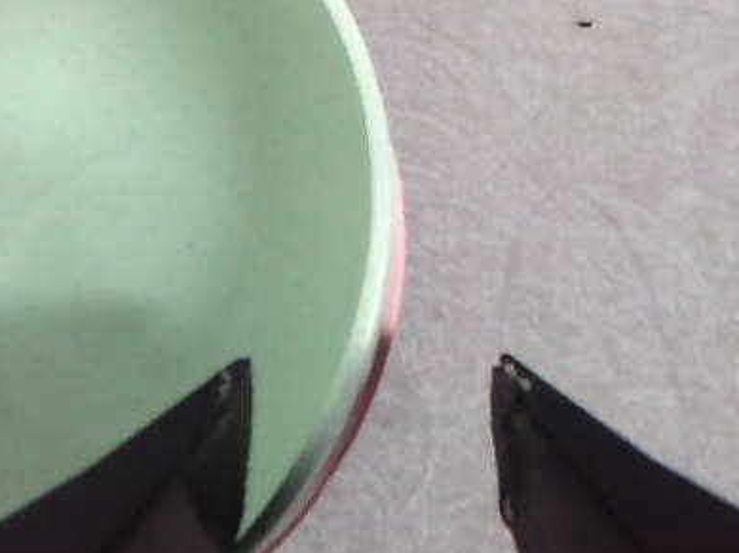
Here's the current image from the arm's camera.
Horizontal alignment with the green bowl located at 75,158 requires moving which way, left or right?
left
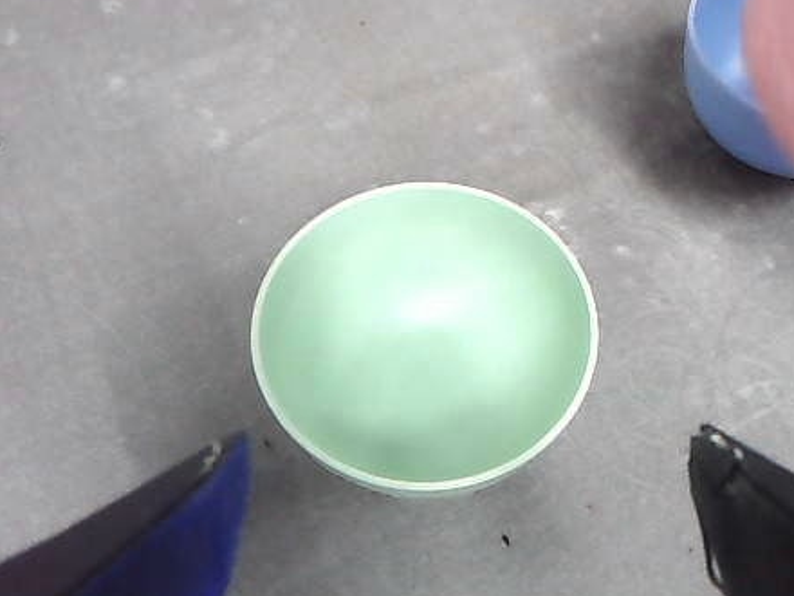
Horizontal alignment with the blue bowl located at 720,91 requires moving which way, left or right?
right
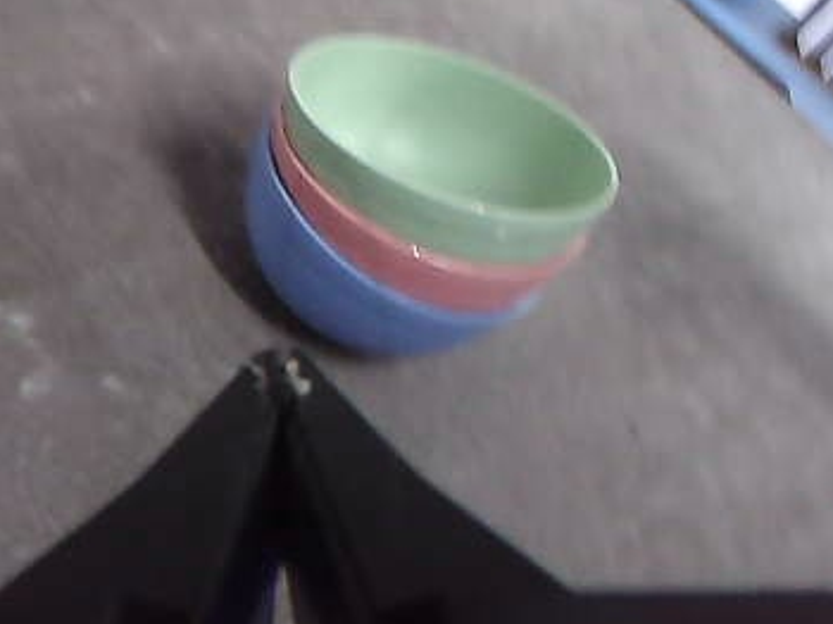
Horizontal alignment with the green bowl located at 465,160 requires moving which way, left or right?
right
